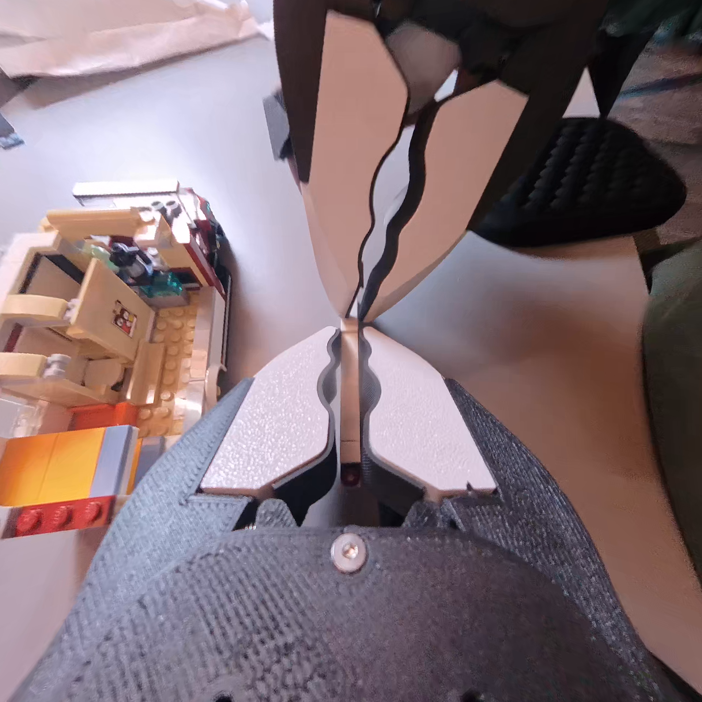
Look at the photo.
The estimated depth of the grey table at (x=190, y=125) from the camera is 274 millimeters.
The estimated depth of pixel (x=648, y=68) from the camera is 1902 millimeters.
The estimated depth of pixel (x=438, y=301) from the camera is 195 millimeters.
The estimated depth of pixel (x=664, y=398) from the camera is 158 millimeters.
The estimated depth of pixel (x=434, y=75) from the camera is 105 millimeters.
